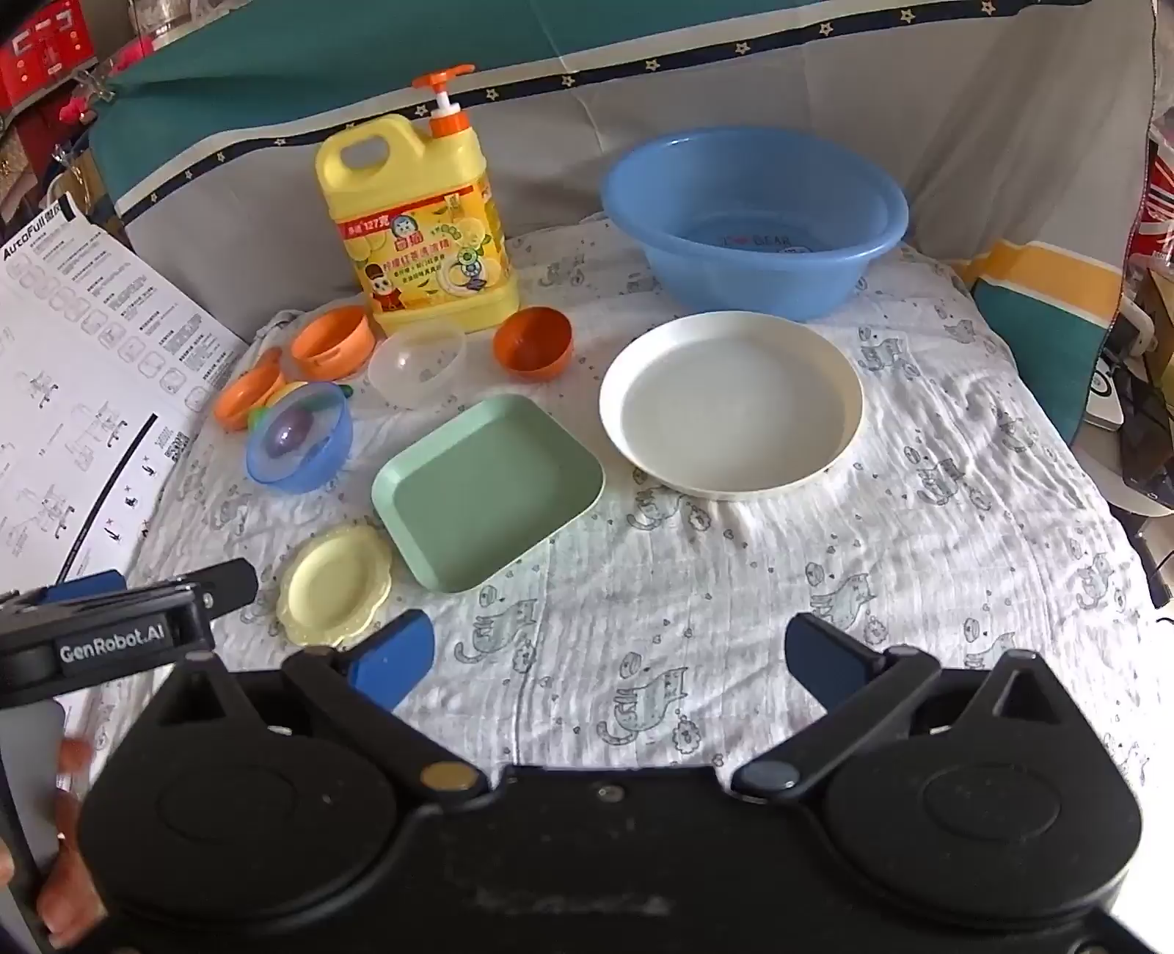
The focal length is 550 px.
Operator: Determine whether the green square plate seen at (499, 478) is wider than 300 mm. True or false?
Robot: False.
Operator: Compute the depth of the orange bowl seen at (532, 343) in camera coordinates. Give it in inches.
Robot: 18 in.
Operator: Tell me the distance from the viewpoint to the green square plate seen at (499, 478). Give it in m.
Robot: 0.38 m.
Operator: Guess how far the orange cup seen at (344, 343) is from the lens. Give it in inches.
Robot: 19 in.
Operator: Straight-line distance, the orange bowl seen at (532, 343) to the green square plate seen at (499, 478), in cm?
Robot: 13 cm.
